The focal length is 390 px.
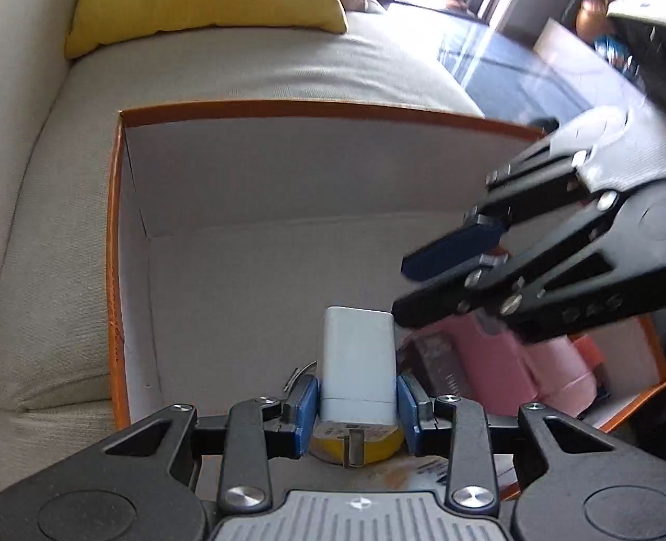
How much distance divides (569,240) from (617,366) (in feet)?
0.427

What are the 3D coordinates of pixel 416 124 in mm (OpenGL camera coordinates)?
(47, 85, -213)

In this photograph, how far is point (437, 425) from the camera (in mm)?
96

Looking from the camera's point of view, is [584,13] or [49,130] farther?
[584,13]

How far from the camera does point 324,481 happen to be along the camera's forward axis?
0.202 metres

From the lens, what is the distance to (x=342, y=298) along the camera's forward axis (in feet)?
0.857

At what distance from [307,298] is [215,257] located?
66mm

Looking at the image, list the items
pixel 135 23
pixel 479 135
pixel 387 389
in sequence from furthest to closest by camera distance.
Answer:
pixel 135 23
pixel 479 135
pixel 387 389

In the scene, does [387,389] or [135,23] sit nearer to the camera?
[387,389]

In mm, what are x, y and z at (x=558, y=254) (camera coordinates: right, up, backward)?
(86, 7, -132)

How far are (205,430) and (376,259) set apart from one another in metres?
0.207

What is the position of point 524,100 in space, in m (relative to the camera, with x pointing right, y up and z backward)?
(0.923, 0.860, -1.639)

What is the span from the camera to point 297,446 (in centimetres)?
9.5

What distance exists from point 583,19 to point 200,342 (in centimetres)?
264.6

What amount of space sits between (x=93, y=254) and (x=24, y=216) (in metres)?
0.101

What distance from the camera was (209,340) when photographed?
0.225 metres

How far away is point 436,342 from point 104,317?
0.212m

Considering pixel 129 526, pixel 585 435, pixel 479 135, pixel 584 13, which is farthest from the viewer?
pixel 584 13

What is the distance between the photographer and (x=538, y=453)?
6.8 centimetres

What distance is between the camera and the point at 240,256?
25.4 cm

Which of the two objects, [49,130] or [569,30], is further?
[569,30]

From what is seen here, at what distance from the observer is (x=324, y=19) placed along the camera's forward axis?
532 mm

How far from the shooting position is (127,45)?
1.422 ft
